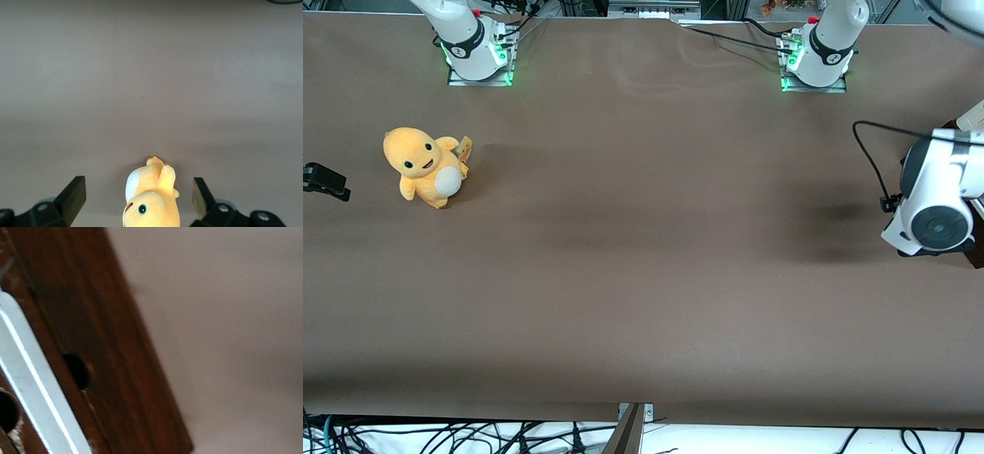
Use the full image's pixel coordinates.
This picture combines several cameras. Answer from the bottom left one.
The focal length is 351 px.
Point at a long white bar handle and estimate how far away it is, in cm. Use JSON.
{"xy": [23, 377], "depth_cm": 29.9}
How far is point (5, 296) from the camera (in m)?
0.277
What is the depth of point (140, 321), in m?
0.426
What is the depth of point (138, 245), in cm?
37.6
